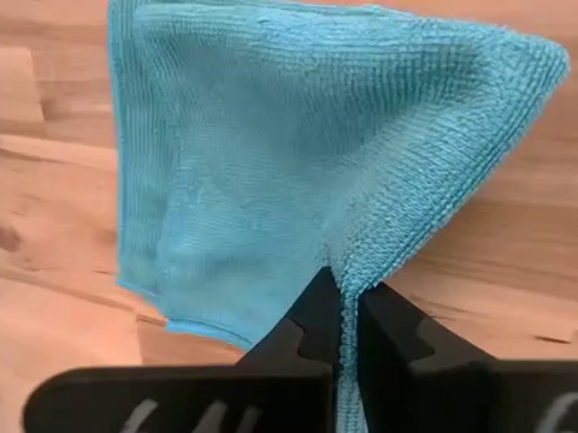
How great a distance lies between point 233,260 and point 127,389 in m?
0.140

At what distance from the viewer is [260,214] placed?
16.2 centimetres

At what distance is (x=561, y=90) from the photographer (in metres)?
0.113

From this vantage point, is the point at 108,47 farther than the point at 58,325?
No

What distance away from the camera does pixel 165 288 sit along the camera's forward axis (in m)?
0.198

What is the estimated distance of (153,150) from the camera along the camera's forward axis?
17.8 cm

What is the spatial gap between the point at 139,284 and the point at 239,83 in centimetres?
12.3

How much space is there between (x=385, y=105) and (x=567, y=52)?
0.182 feet

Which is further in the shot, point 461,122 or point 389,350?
point 461,122

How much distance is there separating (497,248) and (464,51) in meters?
0.072

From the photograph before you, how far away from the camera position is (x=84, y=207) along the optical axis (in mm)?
214

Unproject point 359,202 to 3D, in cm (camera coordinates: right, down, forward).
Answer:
(2.1, -0.4, 11.4)

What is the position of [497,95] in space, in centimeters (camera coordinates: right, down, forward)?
(5.3, -3.1, 9.6)

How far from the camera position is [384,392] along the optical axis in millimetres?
68

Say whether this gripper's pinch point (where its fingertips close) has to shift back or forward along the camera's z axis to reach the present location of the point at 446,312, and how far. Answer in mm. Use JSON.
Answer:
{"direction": "forward", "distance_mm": 42}

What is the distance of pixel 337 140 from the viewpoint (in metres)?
0.130

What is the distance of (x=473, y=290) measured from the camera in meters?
0.143

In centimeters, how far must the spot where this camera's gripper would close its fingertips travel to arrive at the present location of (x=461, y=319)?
6.9

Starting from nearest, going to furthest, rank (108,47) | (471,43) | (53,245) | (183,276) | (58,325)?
(471,43) → (108,47) → (183,276) → (53,245) → (58,325)

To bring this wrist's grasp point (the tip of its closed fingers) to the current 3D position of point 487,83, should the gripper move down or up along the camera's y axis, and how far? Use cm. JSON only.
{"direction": "up", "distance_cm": 5.3}

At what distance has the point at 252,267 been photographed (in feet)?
0.567

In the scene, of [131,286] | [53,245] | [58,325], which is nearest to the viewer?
[131,286]

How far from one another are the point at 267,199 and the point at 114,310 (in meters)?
0.134

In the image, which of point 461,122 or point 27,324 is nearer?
point 461,122

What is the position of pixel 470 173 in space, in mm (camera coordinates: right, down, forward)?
(47, -11, 99)

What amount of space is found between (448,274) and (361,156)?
5.9cm

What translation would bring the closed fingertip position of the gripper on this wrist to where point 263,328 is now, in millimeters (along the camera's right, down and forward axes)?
(-28, 33, 71)
